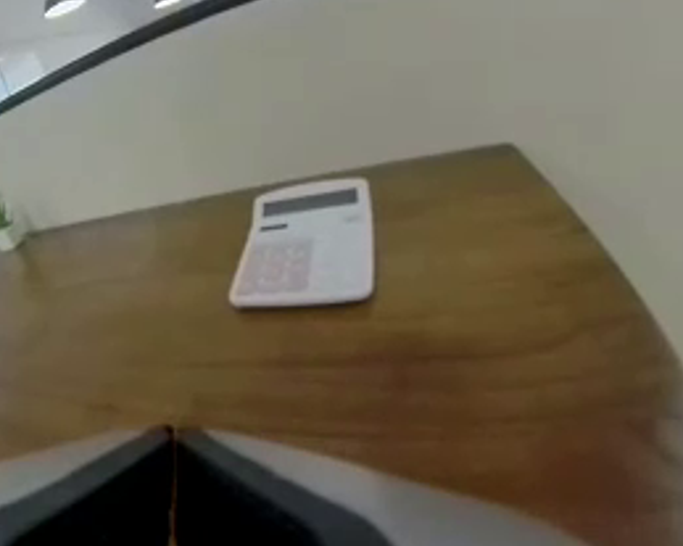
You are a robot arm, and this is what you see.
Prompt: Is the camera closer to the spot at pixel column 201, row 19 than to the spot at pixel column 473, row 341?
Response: No

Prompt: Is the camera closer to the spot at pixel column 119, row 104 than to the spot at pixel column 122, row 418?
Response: No

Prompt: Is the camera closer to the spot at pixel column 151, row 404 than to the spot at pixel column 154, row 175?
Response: Yes

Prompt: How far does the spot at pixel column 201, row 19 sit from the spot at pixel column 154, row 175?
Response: 0.253 m

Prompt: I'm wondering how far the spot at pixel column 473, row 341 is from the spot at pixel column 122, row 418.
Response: 0.237 m

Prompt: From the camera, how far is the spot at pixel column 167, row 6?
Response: 4.887 m

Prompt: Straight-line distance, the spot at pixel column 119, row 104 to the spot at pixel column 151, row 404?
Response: 0.480 m

